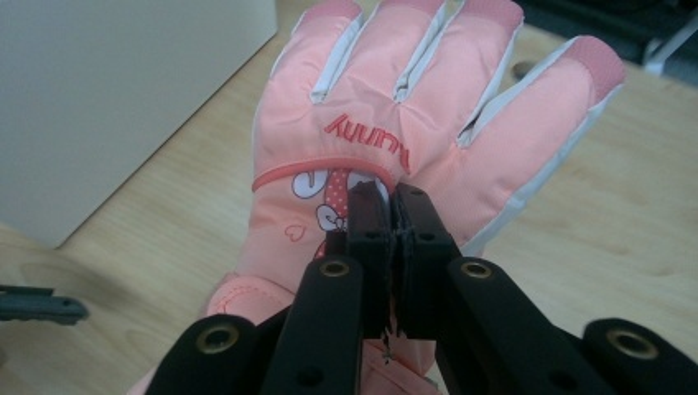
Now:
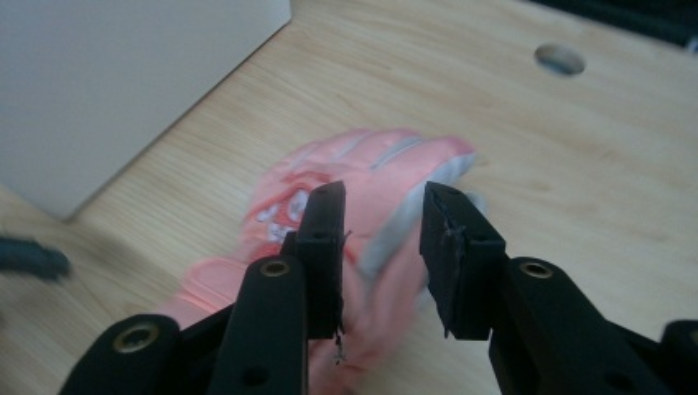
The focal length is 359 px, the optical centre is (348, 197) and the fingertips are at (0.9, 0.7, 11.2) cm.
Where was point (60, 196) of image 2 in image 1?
[54, 220]
